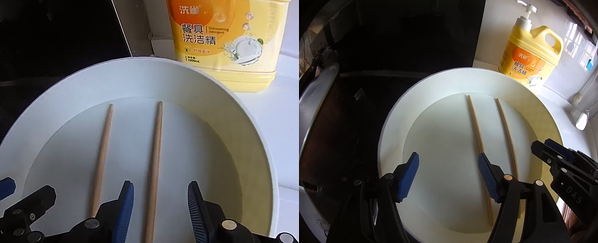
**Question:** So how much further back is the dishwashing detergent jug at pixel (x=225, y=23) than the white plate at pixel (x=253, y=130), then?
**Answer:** 43 millimeters.

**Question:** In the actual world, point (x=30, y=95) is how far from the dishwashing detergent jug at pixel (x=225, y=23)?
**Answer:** 423 millimeters.

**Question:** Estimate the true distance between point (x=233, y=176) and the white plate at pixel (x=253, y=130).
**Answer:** 57 millimeters.

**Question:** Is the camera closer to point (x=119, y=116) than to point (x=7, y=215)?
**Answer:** No.

